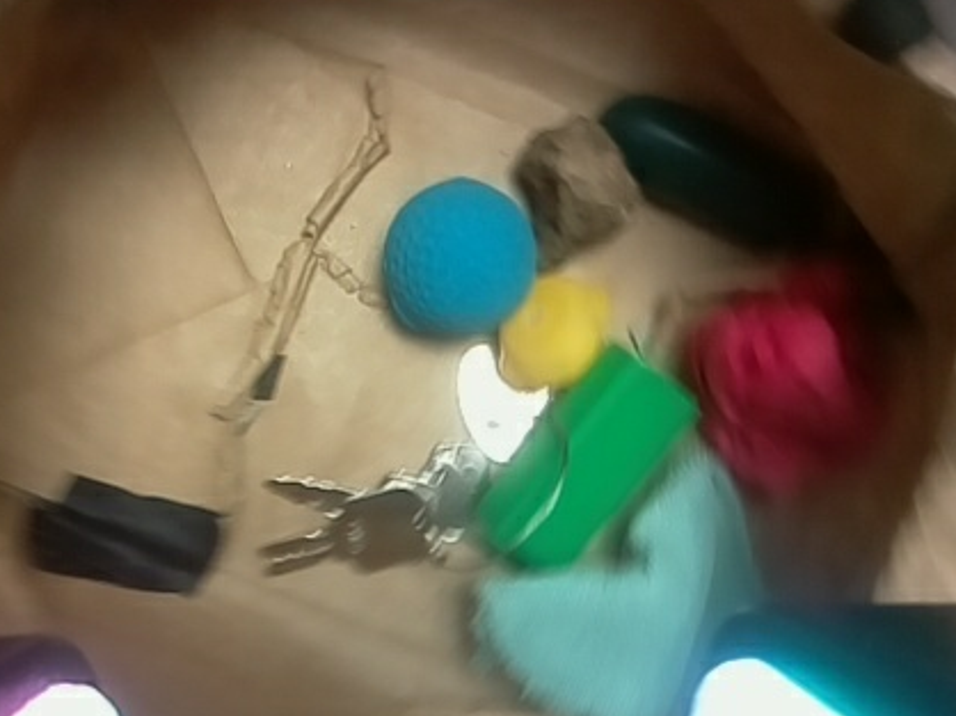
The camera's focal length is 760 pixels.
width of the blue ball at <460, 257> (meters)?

0.041 m

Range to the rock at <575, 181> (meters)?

0.201 m

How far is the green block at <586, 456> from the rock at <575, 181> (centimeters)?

7.4 cm

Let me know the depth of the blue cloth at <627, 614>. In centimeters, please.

19.4 cm

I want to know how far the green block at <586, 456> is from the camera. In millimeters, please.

201 mm

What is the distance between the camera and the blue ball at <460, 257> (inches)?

7.6 in

